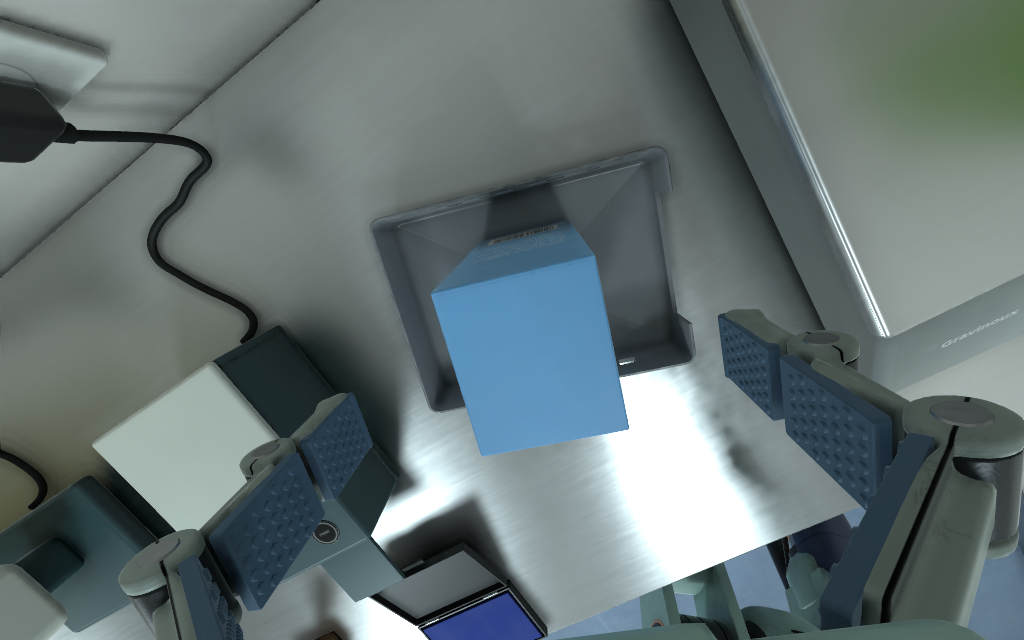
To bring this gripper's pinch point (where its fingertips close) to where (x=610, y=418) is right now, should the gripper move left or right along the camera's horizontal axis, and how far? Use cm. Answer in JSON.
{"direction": "right", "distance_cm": 3.5}

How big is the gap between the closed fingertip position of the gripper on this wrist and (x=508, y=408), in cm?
3.1

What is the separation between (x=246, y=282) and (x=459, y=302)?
26.4 cm

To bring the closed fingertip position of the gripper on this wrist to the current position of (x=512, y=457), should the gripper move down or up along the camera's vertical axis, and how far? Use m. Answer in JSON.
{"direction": "down", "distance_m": 0.097}

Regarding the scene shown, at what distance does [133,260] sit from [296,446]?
12.99 inches

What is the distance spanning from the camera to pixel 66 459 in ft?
1.39

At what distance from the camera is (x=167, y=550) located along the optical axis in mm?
101

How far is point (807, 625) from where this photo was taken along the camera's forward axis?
0.57 m

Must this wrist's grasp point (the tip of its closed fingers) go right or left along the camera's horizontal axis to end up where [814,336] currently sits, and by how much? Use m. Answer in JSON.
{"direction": "right", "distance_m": 0.074}

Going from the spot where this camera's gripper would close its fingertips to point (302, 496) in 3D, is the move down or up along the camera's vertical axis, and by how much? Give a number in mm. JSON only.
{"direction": "down", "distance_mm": 29}

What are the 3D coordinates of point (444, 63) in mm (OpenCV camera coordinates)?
(-46, -175, 303)

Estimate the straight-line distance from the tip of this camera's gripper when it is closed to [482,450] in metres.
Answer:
0.05

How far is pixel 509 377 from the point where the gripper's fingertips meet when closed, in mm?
23

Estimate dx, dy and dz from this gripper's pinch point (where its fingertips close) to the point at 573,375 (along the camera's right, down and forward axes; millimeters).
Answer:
(18, -1, 19)

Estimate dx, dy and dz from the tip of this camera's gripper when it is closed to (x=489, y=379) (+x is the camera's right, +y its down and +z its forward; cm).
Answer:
(-1.8, 0.1, 2.2)

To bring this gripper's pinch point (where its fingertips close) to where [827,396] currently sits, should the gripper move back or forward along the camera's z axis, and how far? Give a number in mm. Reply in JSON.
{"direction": "back", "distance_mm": 69}

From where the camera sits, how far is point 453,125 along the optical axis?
314 millimetres

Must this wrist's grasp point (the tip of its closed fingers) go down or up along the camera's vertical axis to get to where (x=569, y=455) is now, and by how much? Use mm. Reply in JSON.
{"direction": "down", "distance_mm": 94}

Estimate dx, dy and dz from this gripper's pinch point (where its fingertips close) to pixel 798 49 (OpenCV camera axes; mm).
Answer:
(120, -145, 30)

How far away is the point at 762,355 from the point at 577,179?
8.66 inches
